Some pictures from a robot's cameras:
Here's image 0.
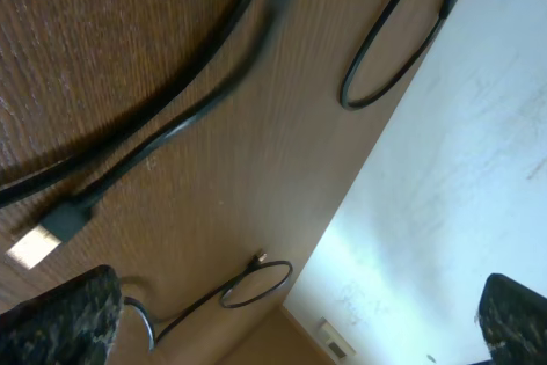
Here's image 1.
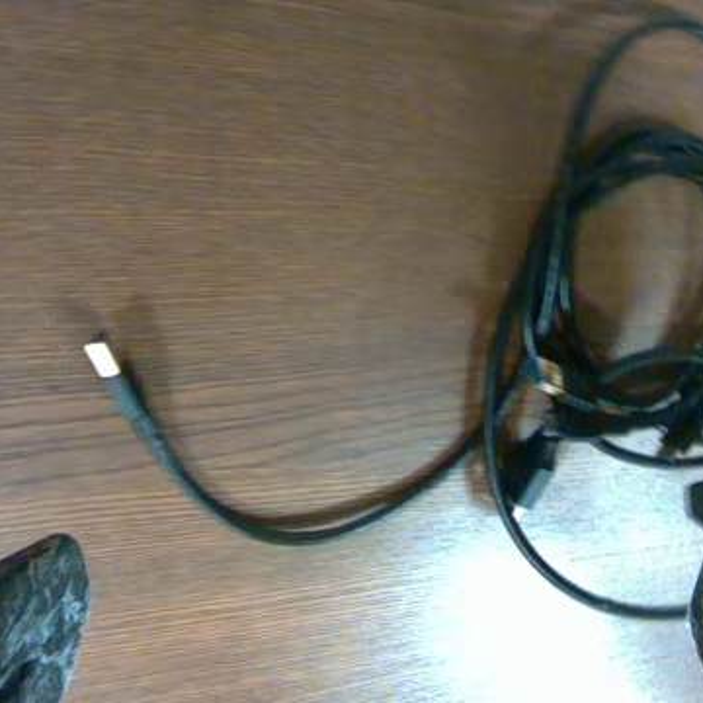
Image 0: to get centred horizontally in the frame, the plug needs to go right.
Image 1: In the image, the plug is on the right.
